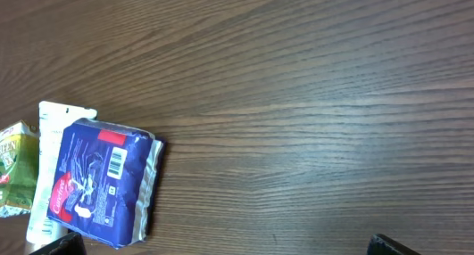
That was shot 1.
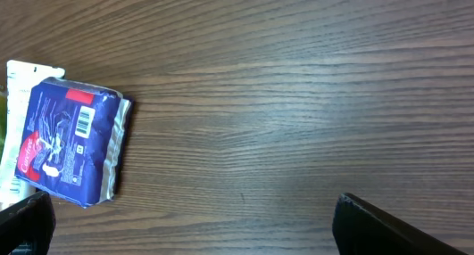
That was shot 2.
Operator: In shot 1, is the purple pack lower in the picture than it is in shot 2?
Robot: Yes
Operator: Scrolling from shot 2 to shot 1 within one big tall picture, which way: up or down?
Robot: Up
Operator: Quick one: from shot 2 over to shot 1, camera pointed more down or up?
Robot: Up
